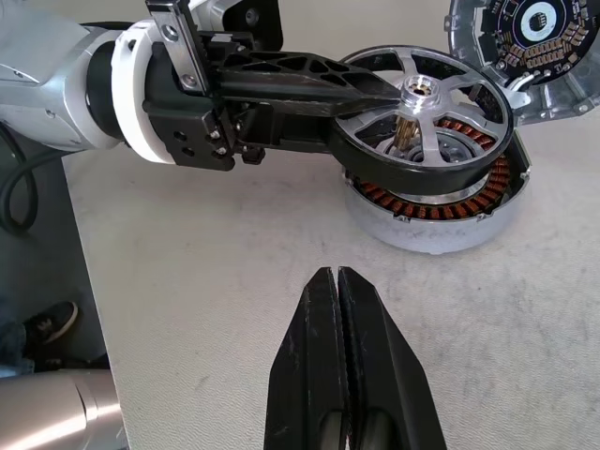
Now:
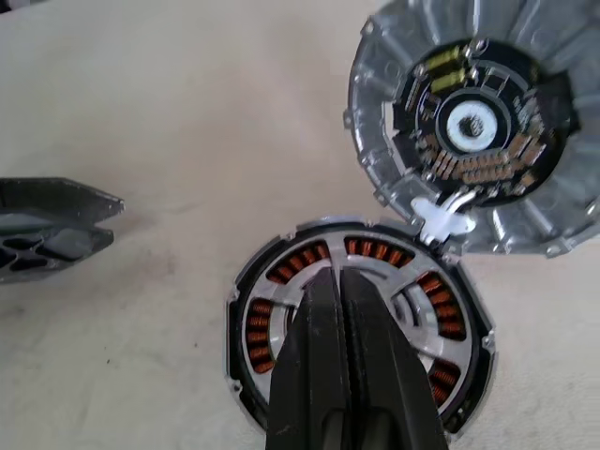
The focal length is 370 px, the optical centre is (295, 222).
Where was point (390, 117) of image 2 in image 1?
[479, 20]
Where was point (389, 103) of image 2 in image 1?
[480, 8]
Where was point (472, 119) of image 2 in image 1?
[539, 16]
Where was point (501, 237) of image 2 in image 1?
[548, 106]
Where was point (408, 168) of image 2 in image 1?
[487, 62]
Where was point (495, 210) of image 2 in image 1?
[546, 85]
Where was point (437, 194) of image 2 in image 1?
[505, 79]
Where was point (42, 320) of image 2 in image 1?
hidden
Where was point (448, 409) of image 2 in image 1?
[486, 204]
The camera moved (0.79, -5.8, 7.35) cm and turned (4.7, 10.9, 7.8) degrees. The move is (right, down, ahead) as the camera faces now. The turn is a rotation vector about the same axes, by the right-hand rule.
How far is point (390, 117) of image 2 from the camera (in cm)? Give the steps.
In image 1: (479, 20)
Lens distortion: small
Corrected for the turn = (479, 20) rotated by (-4.7, -10.9, -7.8) degrees = (369, 53)
Disparity in y = 53 - 117 = -64 px
Pixels from centre = 53 - 222 = -169 px
Depth = (focal length * move down - pixels from centre * move ahead) / disparity = (370 * (-5.8) - (-169) * 7.35) / (-64) = (-2146 - (-1242.15)) / (-64) = -903.85 / (-64) = 14.1 cm
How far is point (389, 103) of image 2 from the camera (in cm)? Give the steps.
In image 1: (480, 8)
Lens distortion: small
Corrected for the turn = (480, 8) rotated by (-4.7, -10.9, -7.8) degrees = (368, 43)
Disparity in y = 43 - 103 = -60 px
Pixels from centre = 43 - 222 = -179 px
Depth = (focal length * move down - pixels from centre * move ahead) / disparity = (370 * (-5.8) - (-179) * 7.35) / (-60) = (-2146 - (-1315.65)) / (-60) = -830.35 / (-60) = 13.8 cm
